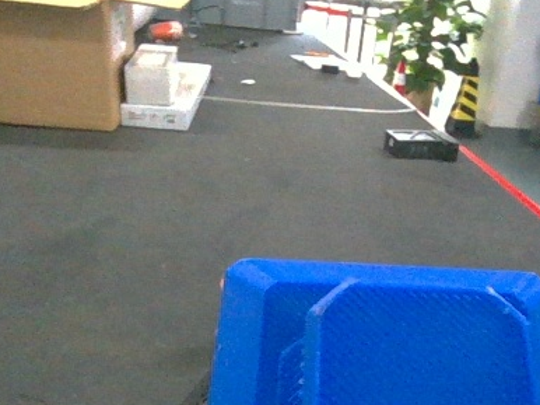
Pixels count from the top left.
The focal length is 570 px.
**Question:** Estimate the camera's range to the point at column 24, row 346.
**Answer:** 54.0 centimeters

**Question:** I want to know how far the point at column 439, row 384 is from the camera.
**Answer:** 6.4 centimeters

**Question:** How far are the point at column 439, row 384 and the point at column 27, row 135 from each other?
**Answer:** 117.3 centimeters

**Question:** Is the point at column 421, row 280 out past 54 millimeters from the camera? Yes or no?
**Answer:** yes

